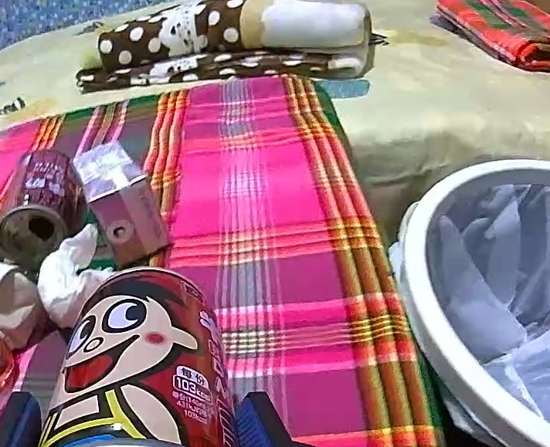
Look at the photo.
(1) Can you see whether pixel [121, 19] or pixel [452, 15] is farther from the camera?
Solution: Pixel [121, 19]
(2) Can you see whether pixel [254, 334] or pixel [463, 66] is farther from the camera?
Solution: Pixel [463, 66]
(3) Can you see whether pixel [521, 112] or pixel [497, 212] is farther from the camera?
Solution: Pixel [521, 112]
